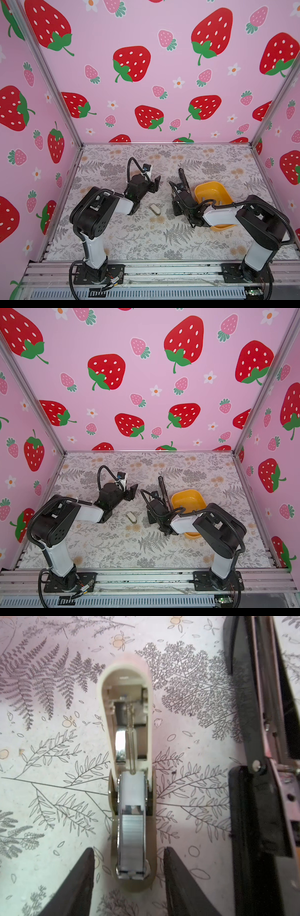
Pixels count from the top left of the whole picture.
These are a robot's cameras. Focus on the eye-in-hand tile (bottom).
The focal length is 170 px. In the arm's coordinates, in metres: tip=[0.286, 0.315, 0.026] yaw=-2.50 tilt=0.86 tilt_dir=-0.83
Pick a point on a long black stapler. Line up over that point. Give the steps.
Long black stapler: at (268, 771)
Going straight down, the gripper lands at: (127, 857)
Offset right in the picture ≈ 0.075 m
Offset up in the picture ≈ 0.039 m
Picture right, in the arm's axes = (cos(yaw), sin(yaw)) = (cos(-2.50), sin(-2.50)) = (-0.801, -0.598)
Picture up, in the arm's axes = (-sin(yaw), cos(yaw)) = (0.598, -0.801)
Move = offset right * picture right + offset up * picture up = 0.075 * (-0.801, -0.598) + 0.039 * (0.598, -0.801) = (-0.037, -0.076) m
Target = tip + move = (0.286, 0.315) + (-0.037, -0.076) = (0.249, 0.239) m
Length of the move = sqrt((-0.037)^2 + (-0.076)^2) = 0.085 m
Lined up to begin with (within 0.02 m)? 0.085 >= 0.02, so no
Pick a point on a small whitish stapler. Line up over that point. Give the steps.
Small whitish stapler: at (102, 701)
Going straight down, the gripper lands at: (127, 857)
Offset right in the picture ≈ -0.003 m
Offset up in the picture ≈ 0.058 m
Picture right, in the arm's axes = (cos(yaw), sin(yaw)) = (cos(-2.50), sin(-2.50)) = (-0.801, -0.598)
Picture up, in the arm's axes = (-sin(yaw), cos(yaw)) = (0.598, -0.801)
Move = offset right * picture right + offset up * picture up = -0.003 * (-0.801, -0.598) + 0.058 * (0.598, -0.801) = (0.037, -0.045) m
Target = tip + move = (0.286, 0.315) + (0.037, -0.045) = (0.323, 0.270) m
Length of the move = sqrt(0.037^2 + (-0.045)^2) = 0.058 m
Lined up to begin with (within 0.02 m)? 0.058 >= 0.02, so no
